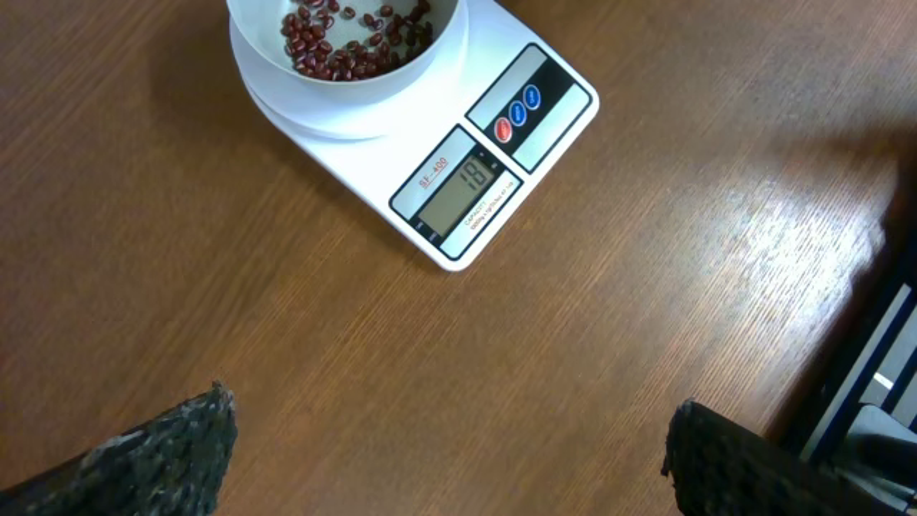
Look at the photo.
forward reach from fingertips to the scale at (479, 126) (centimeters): 22.8
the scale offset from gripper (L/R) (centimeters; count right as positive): 1.3
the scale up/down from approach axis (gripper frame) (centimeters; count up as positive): 1.8
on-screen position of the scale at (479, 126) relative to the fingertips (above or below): above
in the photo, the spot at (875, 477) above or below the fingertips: below
